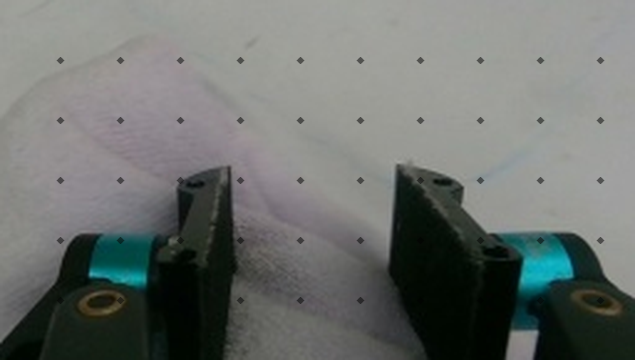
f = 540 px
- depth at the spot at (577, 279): 7.6 cm
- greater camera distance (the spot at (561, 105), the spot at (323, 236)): the spot at (561, 105)
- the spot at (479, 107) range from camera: 14.8 cm
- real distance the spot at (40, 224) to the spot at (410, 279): 6.8 cm
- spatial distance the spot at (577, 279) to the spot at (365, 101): 8.1 cm
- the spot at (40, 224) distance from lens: 9.6 cm
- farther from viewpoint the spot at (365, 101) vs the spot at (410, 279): the spot at (365, 101)
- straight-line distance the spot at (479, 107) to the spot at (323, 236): 6.5 cm
